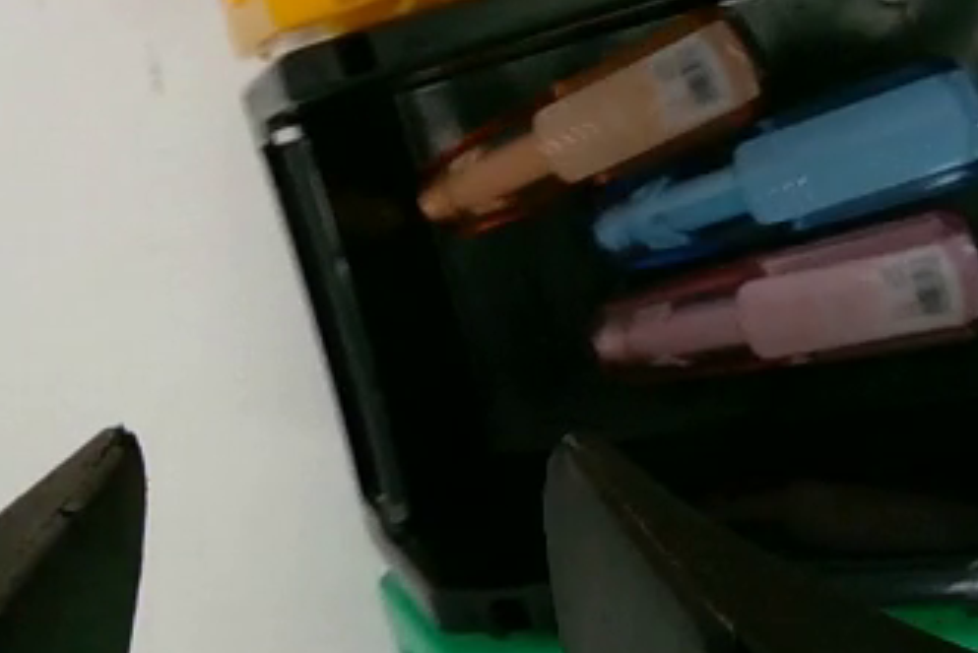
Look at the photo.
The orange marker located at x=598, y=116 — how wide is it in reality? Round it. Don't use digits.

Two centimetres

Give me the longest visible dimension of the orange marker located at x=598, y=116. Round it. Don't use digits.

Eight centimetres

Distance, the black bin located at x=329, y=270 to the pink marker located at x=790, y=293? Round it. Don't use digits.

Ten centimetres

Give an estimate of the distance between the orange marker located at x=598, y=116 and the blue marker located at x=805, y=161. Round it. Don't use digits.

Four centimetres

